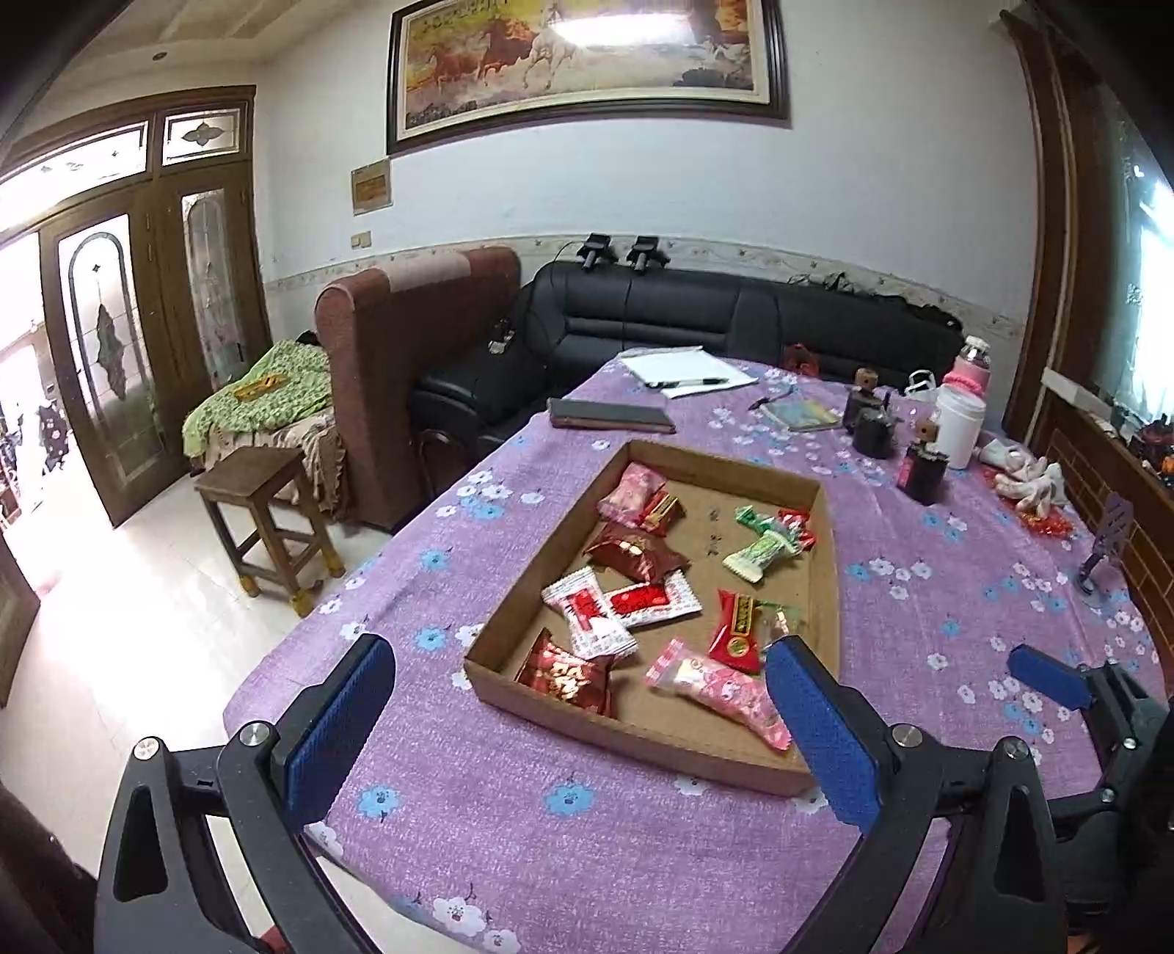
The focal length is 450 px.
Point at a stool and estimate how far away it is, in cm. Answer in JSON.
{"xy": [265, 522], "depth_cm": 104.1}
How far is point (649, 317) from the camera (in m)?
1.53
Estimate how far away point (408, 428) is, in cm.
145.4
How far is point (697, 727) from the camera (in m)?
0.23
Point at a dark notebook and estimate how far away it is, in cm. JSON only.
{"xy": [613, 417], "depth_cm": 55.6}
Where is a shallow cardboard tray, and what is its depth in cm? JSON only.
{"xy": [828, 558], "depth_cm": 31.4}
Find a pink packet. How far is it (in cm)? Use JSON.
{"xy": [723, 694], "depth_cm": 23.2}
